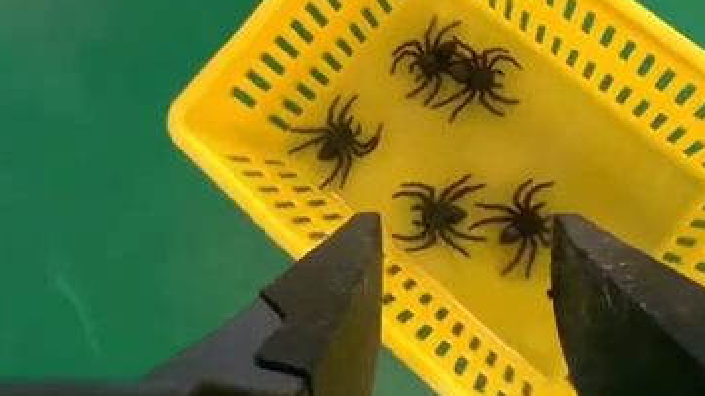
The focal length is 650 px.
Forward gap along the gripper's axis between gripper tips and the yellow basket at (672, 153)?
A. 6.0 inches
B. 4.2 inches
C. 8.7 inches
B.
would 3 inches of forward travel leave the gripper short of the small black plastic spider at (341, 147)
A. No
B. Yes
B.
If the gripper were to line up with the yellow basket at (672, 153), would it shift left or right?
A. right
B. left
A.
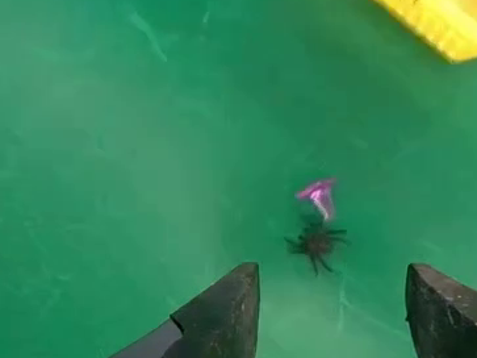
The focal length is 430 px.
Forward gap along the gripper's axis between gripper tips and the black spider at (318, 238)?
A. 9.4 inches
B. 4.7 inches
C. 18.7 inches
B.
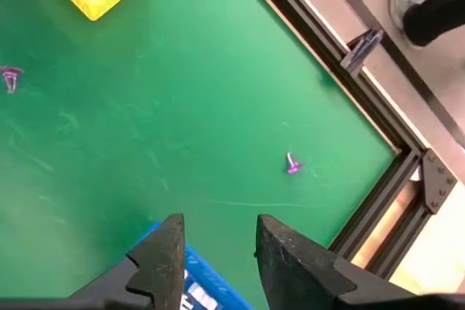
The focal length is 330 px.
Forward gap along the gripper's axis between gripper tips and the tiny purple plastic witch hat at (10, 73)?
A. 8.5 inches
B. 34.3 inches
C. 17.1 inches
A.
